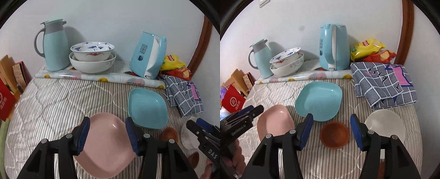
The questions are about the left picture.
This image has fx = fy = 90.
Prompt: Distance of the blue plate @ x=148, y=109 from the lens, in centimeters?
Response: 27.4

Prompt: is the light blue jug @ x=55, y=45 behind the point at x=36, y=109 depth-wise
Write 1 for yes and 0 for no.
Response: 1

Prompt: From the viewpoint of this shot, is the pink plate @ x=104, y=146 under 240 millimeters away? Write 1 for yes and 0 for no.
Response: 1

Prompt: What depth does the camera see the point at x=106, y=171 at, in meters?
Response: 0.136

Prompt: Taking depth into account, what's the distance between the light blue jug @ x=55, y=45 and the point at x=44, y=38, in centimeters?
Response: 6.2

